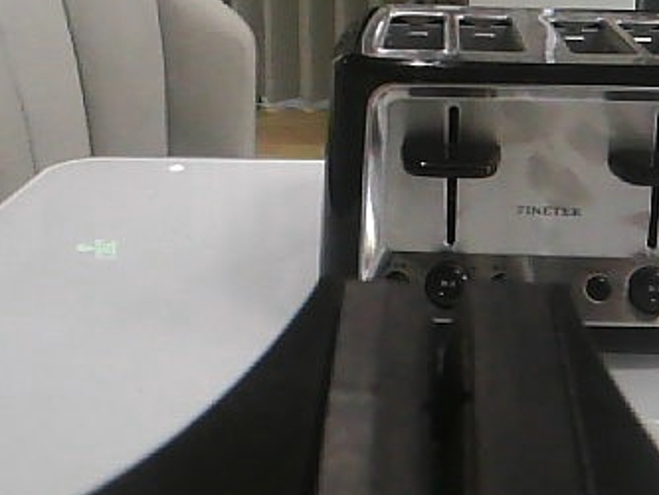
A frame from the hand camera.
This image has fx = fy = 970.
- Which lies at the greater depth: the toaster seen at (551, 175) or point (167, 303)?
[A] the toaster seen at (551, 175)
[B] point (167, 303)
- [B] point (167, 303)
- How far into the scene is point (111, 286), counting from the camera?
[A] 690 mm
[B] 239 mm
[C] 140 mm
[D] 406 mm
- [A] 690 mm
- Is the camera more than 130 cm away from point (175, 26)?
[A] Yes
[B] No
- [A] Yes
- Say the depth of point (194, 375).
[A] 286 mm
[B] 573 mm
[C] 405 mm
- [B] 573 mm
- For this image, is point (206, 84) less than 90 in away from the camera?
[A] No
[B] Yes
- [B] Yes
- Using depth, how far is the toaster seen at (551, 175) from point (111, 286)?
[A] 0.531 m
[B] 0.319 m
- [B] 0.319 m
